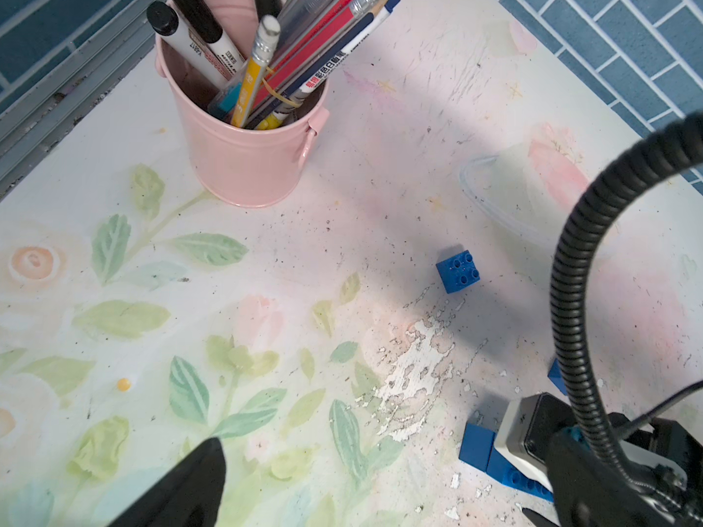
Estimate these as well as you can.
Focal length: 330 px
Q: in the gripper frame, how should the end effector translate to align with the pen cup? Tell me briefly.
Adjust 3.6 inches left and 1.5 inches up.
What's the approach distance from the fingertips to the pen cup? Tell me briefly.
Something like 6.1 inches.
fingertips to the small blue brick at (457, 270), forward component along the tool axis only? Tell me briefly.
Estimated 8.9 inches.
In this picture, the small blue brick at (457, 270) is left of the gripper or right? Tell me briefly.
Right for the small blue brick at (457, 270).
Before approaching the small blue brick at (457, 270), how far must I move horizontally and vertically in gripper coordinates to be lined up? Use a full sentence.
It's 2.8 inches right and 3.1 inches down in the gripper's frame.
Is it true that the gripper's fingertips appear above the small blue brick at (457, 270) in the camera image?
No.
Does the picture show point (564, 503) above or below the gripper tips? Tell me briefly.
In the picture, point (564, 503) is below the gripper tips.
